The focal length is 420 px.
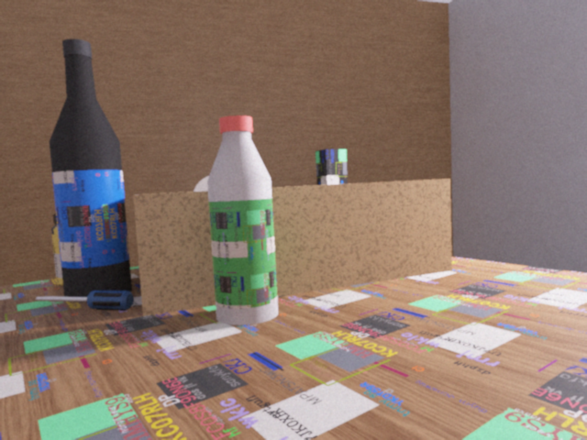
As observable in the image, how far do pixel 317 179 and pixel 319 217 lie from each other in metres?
0.329

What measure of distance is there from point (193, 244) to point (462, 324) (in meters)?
0.262

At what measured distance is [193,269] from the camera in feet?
1.397

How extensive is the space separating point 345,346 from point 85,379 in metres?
0.180

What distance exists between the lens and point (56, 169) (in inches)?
18.49

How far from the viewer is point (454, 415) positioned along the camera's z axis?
212 mm

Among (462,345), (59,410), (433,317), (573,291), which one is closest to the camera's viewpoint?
(59,410)

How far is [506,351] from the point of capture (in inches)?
11.24

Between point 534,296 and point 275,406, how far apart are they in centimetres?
30.8

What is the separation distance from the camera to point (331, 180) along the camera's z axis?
762 mm

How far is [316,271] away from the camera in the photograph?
18.67 inches

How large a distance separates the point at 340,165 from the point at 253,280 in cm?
44.6

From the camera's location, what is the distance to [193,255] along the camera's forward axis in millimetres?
425

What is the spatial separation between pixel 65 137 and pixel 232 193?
23.6 centimetres

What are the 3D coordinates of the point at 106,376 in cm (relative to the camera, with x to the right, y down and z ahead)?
(-12.5, 10.5, 27.9)

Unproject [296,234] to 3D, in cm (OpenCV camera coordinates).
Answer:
(0.4, 1.6, 46.3)

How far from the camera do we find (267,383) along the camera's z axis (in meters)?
0.257

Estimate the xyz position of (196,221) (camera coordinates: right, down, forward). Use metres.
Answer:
(-0.099, 0.001, 0.424)

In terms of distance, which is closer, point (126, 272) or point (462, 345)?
point (462, 345)

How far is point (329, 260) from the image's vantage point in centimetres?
47.9

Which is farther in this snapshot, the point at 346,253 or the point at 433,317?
the point at 346,253

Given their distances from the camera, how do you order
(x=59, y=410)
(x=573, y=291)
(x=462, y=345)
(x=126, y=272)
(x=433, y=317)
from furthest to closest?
(x=126, y=272), (x=573, y=291), (x=433, y=317), (x=462, y=345), (x=59, y=410)

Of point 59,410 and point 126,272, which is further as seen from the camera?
point 126,272
